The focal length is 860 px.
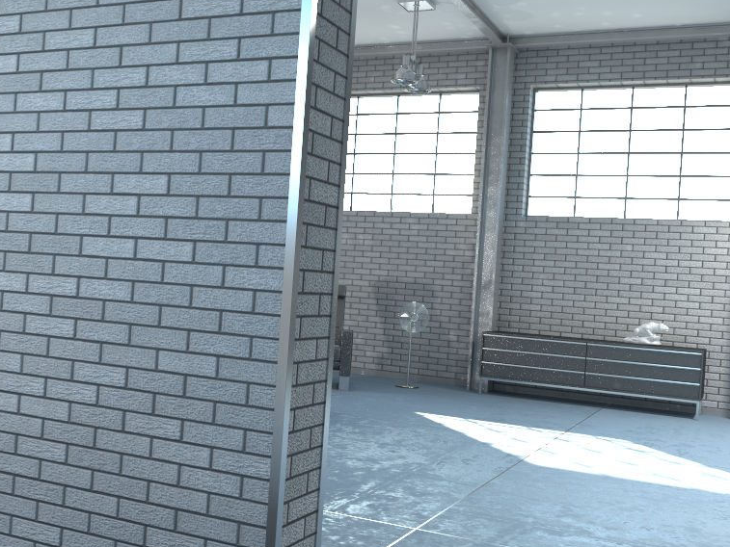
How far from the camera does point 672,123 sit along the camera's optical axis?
9.28 metres

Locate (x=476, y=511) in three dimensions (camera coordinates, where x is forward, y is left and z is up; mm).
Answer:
(4359, -571, -1219)

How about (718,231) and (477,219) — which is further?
(477,219)

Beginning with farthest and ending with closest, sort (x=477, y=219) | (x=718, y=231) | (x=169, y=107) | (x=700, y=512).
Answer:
(x=477, y=219) > (x=718, y=231) > (x=700, y=512) > (x=169, y=107)

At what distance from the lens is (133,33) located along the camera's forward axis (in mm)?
2873

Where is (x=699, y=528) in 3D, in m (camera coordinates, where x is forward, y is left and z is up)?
(4.34, -1.70, -1.29)

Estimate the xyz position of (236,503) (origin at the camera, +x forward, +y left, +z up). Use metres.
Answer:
(2.64, 0.40, -0.71)

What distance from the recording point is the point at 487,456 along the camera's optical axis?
5.82 metres

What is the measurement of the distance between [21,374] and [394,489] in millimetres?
2336

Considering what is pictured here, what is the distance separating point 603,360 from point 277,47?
271 inches

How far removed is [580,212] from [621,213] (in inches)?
17.8

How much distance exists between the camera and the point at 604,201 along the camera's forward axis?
31.3 ft

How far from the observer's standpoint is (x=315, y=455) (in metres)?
2.79

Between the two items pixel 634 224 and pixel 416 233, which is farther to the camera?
pixel 416 233

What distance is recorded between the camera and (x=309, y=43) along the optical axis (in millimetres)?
2585

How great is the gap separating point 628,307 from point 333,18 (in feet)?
23.7

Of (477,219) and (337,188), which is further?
(477,219)

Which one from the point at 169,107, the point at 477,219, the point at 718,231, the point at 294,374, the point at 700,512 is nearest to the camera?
the point at 294,374

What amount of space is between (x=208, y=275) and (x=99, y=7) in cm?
104

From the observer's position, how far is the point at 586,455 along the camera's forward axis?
20.1 ft

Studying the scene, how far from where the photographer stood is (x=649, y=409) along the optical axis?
352 inches

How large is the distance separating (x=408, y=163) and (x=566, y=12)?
2.72 meters

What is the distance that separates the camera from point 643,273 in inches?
360
